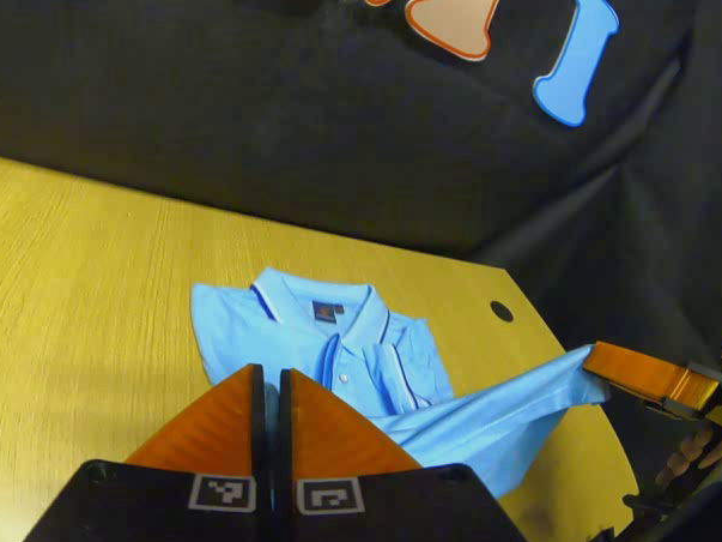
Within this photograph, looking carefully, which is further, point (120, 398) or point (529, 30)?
point (529, 30)

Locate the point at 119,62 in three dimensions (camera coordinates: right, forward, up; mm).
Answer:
(-225, 260, 223)

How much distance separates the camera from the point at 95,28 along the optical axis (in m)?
0.220

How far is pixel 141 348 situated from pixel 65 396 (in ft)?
0.262

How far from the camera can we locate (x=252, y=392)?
0.124 meters

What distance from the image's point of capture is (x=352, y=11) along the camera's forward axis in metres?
0.302

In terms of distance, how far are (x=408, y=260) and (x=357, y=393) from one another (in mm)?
298

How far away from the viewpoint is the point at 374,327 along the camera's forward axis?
401 mm

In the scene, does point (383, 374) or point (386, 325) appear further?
point (386, 325)

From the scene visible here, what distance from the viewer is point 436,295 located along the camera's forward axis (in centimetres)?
53.7

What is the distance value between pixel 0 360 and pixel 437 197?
0.550 meters

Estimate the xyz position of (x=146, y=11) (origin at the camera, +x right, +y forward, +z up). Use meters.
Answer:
(-0.185, 0.230, 0.267)

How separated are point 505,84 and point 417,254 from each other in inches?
12.58

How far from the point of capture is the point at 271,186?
44.3 centimetres

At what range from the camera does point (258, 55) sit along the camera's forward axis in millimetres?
310

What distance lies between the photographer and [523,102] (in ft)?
1.498

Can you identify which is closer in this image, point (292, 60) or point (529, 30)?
point (292, 60)
